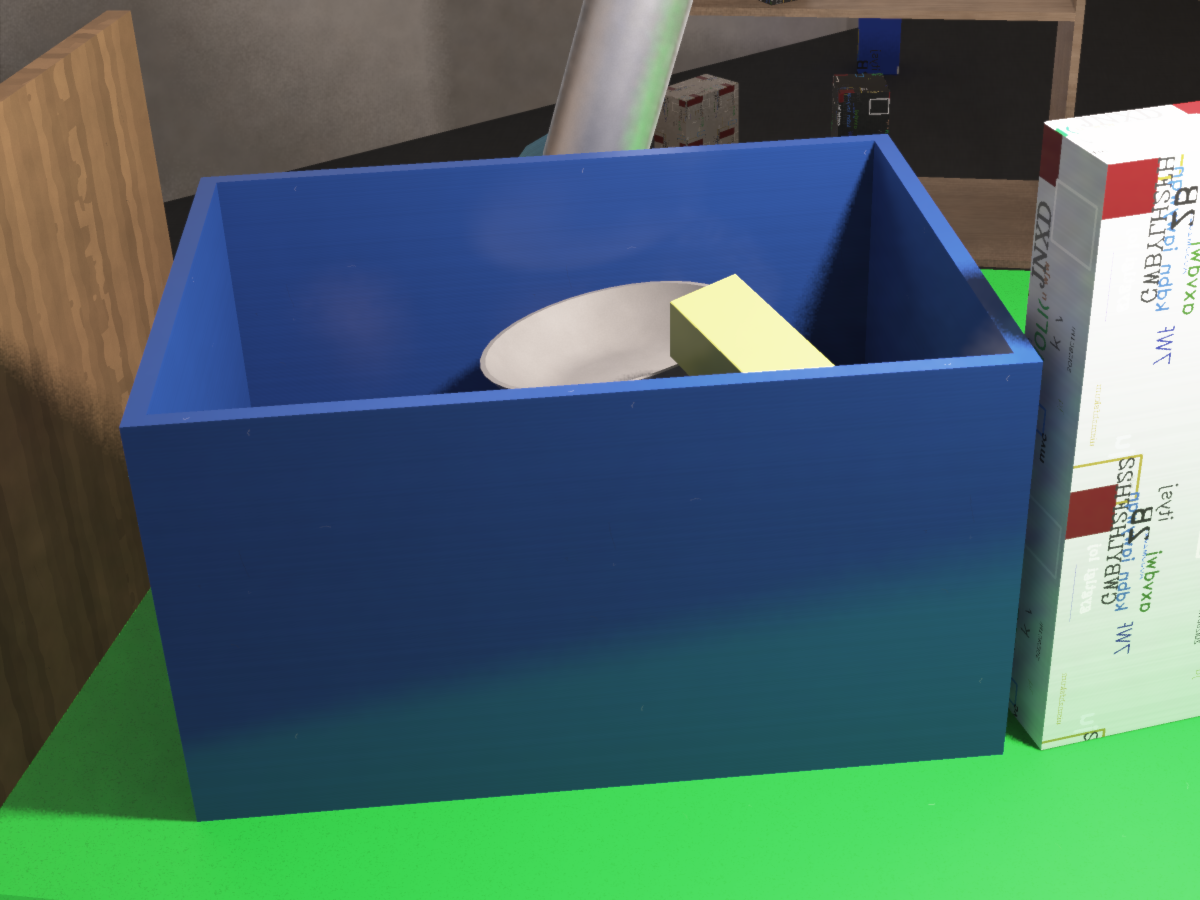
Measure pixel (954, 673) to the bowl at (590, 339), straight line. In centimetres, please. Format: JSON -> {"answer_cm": 30}
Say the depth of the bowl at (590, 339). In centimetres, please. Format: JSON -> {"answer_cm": 101}
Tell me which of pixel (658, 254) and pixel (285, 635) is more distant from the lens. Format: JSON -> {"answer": "pixel (658, 254)"}
